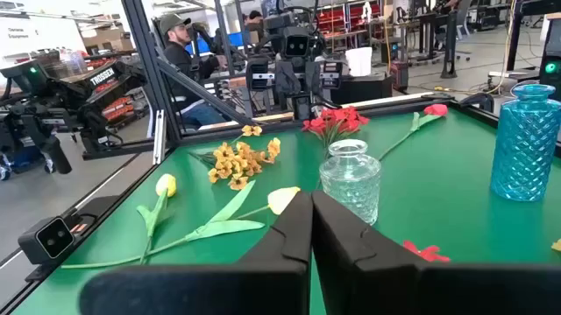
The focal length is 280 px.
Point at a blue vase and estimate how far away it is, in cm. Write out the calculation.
Position in the image: (530, 114)
Endpoints: (519, 201), (534, 84)
Span in the image = sqrt((534 - 519)^2 + (201 - 84)^2) = 118 px
True span: about 13.7 cm
Distance from the camera = focal length * true span / span in the image = 280 * 13.7 / 118 = 32.5 cm
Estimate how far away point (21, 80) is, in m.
0.72
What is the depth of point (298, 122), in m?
0.75
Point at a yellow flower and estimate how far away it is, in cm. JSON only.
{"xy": [238, 182], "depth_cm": 49.8}
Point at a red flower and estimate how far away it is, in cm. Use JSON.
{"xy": [436, 109], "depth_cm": 64.4}
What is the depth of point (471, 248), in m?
0.29
